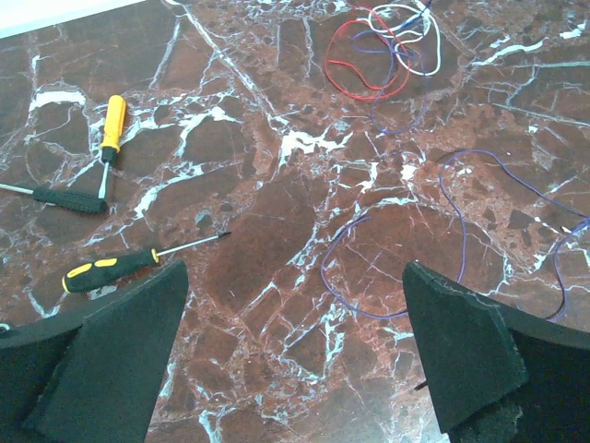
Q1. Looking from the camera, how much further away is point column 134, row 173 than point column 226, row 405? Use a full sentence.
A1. How much farther point column 134, row 173 is than point column 226, row 405 from the camera: 7.8 cm.

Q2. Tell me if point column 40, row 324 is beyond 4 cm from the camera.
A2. Yes

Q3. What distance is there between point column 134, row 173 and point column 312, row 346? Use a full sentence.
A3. The segment joining point column 134, row 173 and point column 312, row 346 has a length of 26.1 cm.

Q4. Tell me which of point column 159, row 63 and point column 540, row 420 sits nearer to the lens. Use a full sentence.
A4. Between point column 540, row 420 and point column 159, row 63, the nearer to the camera turns out to be point column 540, row 420.

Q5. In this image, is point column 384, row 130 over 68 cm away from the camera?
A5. No

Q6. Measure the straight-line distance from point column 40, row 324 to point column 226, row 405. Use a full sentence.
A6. The estimated distance from point column 226, row 405 to point column 40, row 324 is 26.9 cm.

